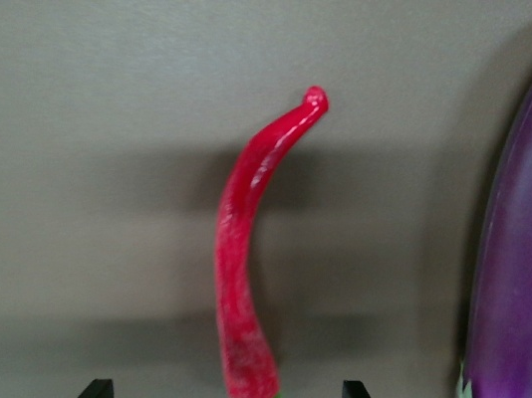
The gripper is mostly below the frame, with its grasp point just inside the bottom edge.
To bring the fingertips to the long glossy purple eggplant at (521, 281), the gripper must move 0.136 m to the right, 0.043 m up and 0.019 m forward.
Looking down the gripper's axis, the fingertips are behind the red chili pepper at (251, 377) by 0.038 m.
The TCP must translate sideways to align with the red chili pepper at (251, 377), by 0.009 m to the right.
